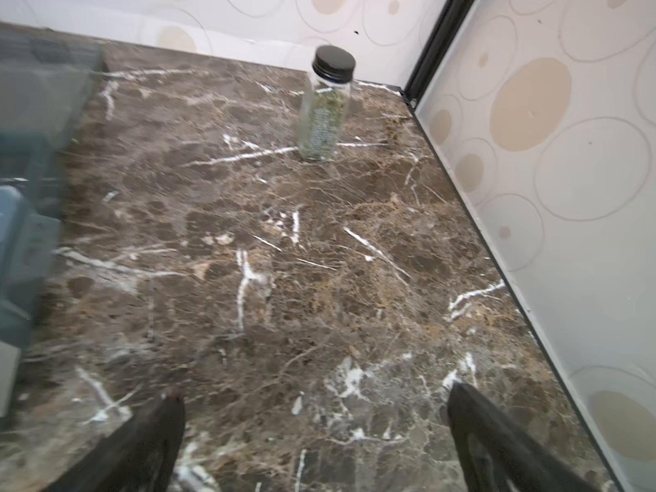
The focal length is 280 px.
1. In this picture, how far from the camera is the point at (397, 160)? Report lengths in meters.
0.39
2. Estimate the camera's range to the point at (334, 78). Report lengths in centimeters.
27
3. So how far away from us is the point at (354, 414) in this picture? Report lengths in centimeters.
21
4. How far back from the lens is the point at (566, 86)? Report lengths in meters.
0.33
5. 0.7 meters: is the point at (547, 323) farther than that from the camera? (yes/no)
no
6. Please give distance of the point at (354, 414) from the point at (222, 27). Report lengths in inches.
20
